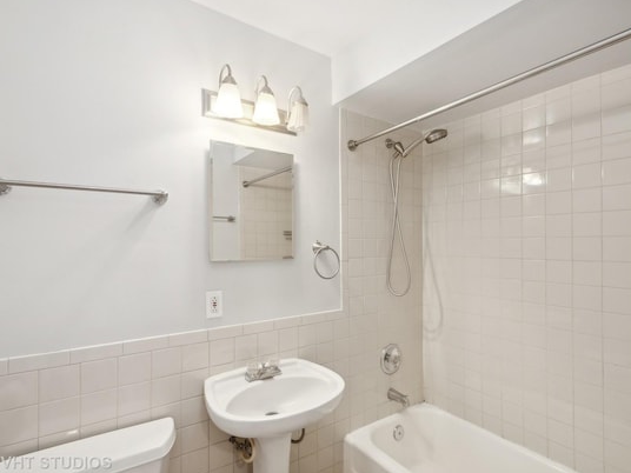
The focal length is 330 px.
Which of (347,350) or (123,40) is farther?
(347,350)

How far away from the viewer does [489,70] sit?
156 cm

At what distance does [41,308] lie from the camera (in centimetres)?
115

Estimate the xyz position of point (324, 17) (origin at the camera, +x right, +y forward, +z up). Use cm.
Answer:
(4, 158, 105)

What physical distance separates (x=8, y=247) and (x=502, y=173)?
90.9 inches

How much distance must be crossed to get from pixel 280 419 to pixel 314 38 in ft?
5.86

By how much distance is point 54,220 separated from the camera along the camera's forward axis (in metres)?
1.17

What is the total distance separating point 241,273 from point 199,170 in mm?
509

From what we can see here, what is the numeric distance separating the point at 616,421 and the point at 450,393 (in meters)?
0.85

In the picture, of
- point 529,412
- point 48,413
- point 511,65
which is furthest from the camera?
point 529,412

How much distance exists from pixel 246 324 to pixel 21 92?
121 centimetres

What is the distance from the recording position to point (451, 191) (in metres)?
2.19

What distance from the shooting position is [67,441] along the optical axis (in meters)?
1.17

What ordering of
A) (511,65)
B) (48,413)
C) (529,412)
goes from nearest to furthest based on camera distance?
(48,413), (511,65), (529,412)

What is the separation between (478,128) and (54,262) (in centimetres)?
227

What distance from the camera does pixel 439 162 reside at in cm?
227

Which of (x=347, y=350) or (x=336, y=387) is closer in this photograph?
(x=336, y=387)

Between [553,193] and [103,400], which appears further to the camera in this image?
[553,193]

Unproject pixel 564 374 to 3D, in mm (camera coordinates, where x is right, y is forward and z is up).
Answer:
(1277, 1671, -709)

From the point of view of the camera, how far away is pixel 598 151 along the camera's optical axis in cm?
156

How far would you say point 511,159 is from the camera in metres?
1.89

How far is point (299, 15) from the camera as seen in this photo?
1573 mm

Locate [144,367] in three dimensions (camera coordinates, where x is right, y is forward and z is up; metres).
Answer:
(-0.67, 1.31, -0.52)
